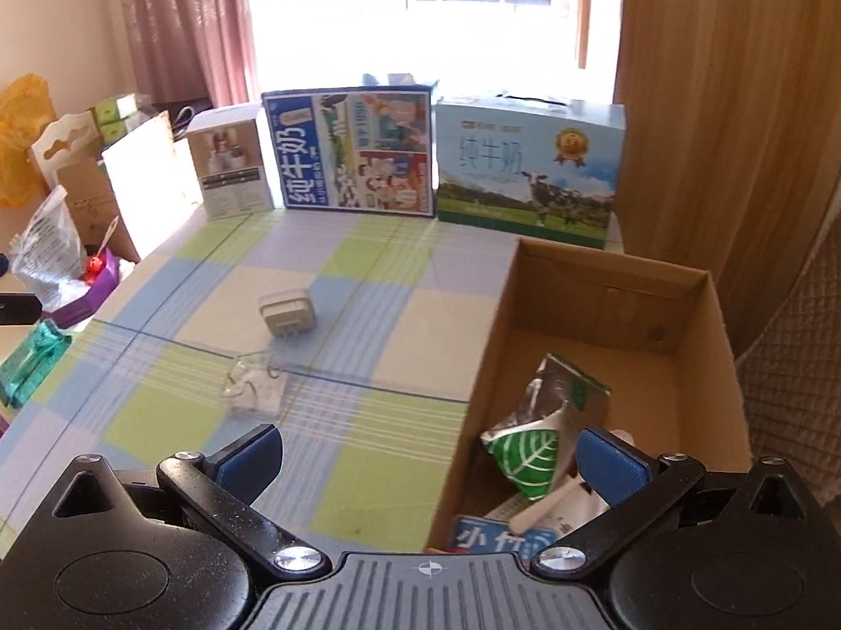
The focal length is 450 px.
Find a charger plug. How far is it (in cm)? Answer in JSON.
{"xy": [285, 314], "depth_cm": 50.5}
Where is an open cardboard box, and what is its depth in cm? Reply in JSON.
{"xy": [606, 290], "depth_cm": 45.6}
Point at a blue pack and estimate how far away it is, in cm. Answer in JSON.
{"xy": [495, 540], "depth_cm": 29.7}
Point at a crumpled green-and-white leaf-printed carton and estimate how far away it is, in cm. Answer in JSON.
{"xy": [543, 434], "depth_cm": 35.1}
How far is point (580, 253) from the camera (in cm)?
44.1
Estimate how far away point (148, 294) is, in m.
0.621
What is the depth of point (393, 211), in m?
0.733
